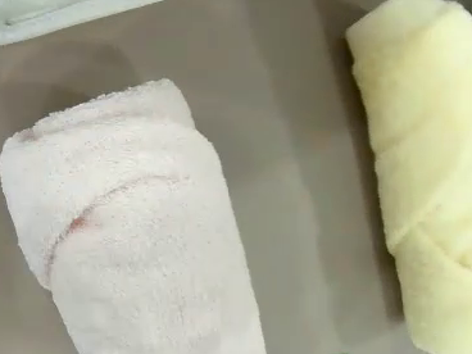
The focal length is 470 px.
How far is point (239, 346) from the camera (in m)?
0.166
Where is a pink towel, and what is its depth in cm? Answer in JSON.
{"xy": [143, 312], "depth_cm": 14.5}
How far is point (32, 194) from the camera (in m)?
0.140
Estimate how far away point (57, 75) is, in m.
0.186
